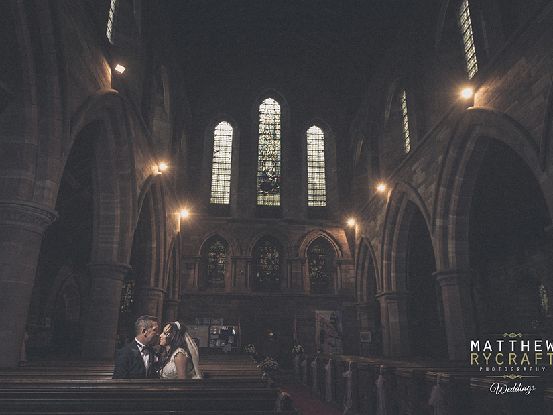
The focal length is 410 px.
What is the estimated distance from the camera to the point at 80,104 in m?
6.48

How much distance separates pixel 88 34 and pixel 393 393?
7651 mm

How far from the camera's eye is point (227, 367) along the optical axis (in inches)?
234

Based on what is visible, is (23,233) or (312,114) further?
(312,114)

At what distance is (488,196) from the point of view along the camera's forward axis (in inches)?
479

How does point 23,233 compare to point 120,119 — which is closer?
point 23,233

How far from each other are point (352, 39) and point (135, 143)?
10.7m

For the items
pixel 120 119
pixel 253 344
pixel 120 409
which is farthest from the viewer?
pixel 253 344

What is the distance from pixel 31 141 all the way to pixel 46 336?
1142 cm

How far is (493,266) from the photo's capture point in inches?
602

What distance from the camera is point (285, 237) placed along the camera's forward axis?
58.6ft

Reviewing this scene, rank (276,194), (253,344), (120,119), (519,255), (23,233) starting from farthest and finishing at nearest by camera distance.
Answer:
(276,194), (253,344), (519,255), (120,119), (23,233)

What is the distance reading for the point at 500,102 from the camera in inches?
317

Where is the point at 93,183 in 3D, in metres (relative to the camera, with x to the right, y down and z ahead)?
(-3.88, -0.51, 8.66)

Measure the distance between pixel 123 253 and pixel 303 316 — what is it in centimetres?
971

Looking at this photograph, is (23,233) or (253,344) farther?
(253,344)

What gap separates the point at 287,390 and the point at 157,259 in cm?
556

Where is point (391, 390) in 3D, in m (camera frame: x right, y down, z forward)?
(1.75, 2.79, 6.26)

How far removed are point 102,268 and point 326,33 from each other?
13.5 metres

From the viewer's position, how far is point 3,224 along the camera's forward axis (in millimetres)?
5124

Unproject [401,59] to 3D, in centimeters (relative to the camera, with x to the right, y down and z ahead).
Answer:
(414, -490, 1358)

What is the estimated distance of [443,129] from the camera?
395 inches

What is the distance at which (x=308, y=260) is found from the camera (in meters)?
18.0
